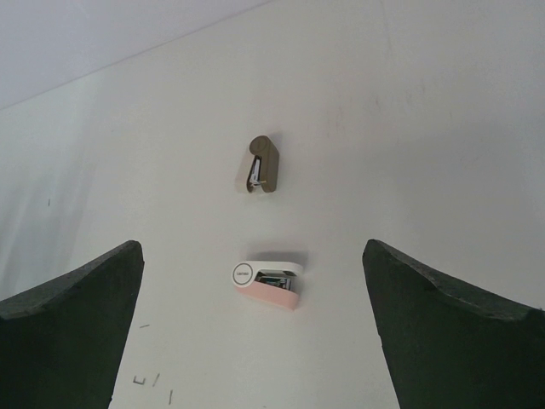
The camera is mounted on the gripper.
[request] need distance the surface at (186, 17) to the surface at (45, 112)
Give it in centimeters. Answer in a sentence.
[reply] The surface at (45, 112) lies at a distance from the surface at (186, 17) of about 34.5 cm.
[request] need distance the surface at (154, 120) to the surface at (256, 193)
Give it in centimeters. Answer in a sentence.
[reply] The surface at (256, 193) lies at a distance from the surface at (154, 120) of about 24.1 cm.
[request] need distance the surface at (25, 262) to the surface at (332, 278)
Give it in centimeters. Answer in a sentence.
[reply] The surface at (332, 278) lies at a distance from the surface at (25, 262) of about 45.5 cm.
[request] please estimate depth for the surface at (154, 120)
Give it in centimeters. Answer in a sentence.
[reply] The distance between the lens and the surface at (154, 120) is 54.9 cm.
